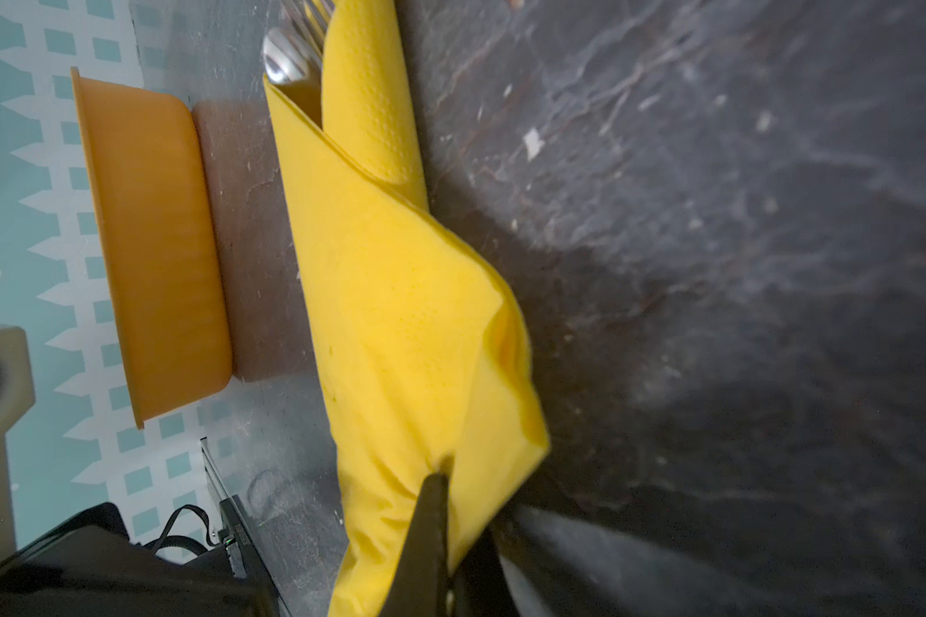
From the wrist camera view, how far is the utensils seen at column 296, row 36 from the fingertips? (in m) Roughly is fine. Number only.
0.13
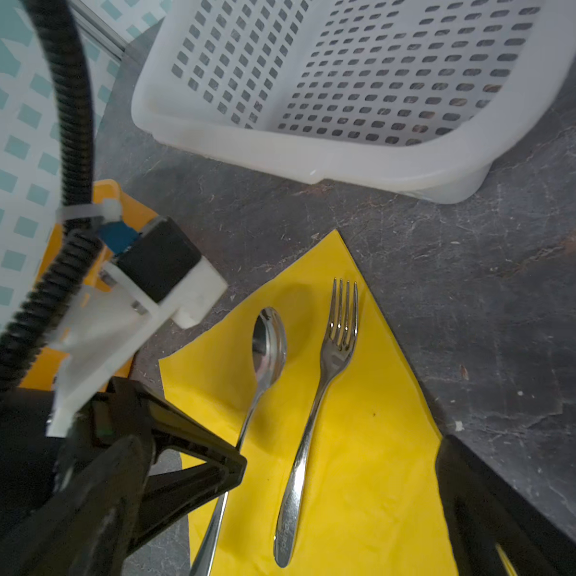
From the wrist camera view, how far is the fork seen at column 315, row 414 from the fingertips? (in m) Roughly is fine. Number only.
0.12
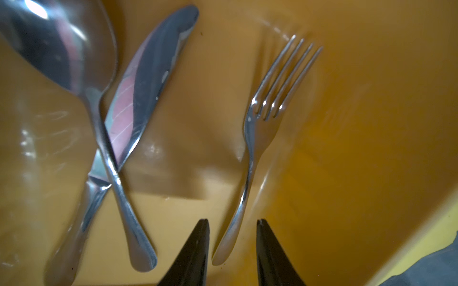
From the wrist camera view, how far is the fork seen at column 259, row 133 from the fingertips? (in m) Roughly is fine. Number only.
0.06
